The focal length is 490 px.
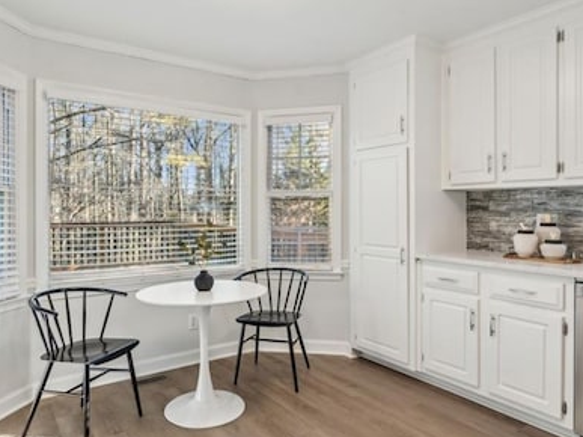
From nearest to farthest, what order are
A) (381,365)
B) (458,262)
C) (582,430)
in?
(582,430) → (458,262) → (381,365)

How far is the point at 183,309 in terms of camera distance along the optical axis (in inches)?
146

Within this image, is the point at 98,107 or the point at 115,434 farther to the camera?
the point at 98,107

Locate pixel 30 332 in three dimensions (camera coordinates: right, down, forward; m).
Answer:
(-1.67, 0.73, 3.03)

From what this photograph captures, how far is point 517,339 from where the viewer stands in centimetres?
288

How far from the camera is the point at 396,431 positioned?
9.03 feet

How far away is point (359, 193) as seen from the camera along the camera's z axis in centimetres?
384

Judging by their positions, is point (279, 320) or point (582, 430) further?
point (279, 320)

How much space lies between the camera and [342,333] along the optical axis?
402cm

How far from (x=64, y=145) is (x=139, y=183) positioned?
1.90 feet

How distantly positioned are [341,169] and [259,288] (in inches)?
53.2

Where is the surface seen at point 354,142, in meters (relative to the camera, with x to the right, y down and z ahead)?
(0.49, -0.60, 3.87)

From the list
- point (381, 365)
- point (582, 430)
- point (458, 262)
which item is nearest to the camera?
point (582, 430)

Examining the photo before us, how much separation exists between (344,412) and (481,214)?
178 cm

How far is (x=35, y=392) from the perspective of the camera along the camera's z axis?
3032mm

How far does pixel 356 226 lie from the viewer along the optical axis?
3.86 meters

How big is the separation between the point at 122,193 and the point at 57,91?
2.64 feet

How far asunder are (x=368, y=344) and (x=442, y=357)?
0.64 m

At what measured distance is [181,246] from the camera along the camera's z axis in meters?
3.72

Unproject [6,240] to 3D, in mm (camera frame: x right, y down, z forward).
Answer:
(-1733, 133, 2856)

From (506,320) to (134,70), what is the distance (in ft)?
9.72

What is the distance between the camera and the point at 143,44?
132 inches

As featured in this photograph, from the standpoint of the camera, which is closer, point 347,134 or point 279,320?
point 279,320
